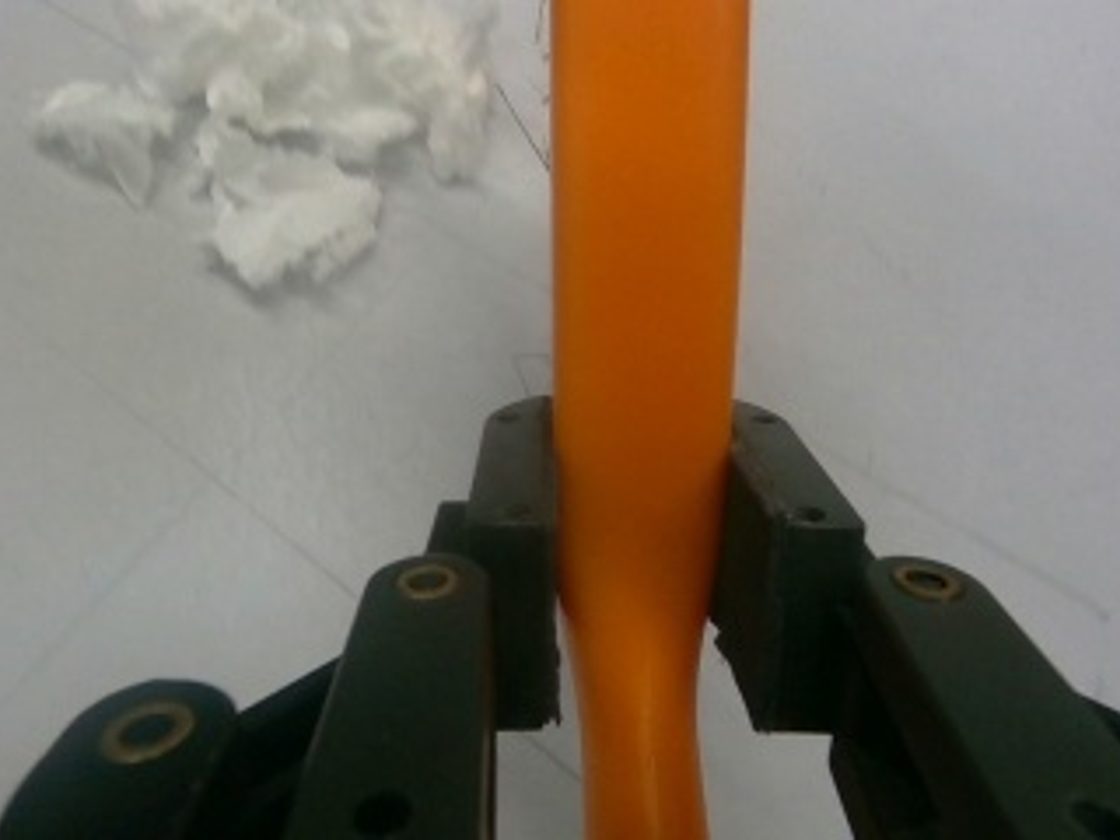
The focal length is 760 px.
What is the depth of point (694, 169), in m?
0.082
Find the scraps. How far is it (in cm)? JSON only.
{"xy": [278, 120], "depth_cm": 24.1}
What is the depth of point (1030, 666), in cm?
6.0
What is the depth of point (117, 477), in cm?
19.3
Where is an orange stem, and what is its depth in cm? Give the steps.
Position in the image: (645, 351)
Edge pixels: (554, 420), (729, 420)
Size in pixels = 729 - 554 = 175 px
Physical size ~ 2.1 cm
Distance = focal length * physical size / size in pixels = 760 * 2.1 / 175 = 9.1 cm
